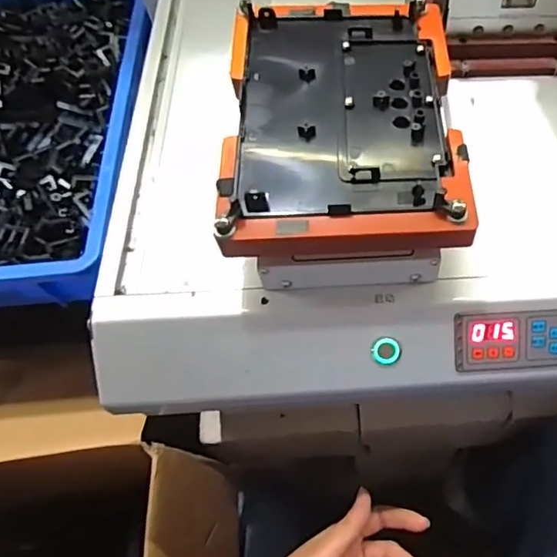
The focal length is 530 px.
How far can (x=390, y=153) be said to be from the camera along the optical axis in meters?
0.343

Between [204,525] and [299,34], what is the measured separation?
499 millimetres

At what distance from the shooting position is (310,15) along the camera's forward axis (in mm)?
419

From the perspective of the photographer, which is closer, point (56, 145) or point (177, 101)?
point (177, 101)

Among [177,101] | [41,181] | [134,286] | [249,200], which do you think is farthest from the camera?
[41,181]

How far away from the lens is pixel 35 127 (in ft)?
2.188

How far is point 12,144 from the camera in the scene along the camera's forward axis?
660mm

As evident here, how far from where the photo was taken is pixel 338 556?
44.1 centimetres

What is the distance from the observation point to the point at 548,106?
0.425 metres

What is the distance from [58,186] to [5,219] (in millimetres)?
56

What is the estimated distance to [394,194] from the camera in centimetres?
32.7

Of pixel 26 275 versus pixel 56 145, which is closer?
pixel 26 275

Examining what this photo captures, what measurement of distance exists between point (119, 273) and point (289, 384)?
144mm

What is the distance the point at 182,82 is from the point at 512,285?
33.1 cm

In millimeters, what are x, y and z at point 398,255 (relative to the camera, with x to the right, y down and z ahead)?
(81, -16, 340)

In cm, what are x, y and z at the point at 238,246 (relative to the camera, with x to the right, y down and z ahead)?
(-2.1, -2.0, 33.8)

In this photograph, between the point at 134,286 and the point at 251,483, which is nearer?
the point at 134,286

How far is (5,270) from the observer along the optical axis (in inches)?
20.90

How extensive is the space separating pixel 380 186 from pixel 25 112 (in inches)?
19.33

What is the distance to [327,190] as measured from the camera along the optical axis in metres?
0.338

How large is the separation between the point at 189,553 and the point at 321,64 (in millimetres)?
481

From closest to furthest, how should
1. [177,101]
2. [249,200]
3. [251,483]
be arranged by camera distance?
[249,200], [177,101], [251,483]

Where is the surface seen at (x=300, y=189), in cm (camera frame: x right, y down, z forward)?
(1.7, -5.7, 33.8)
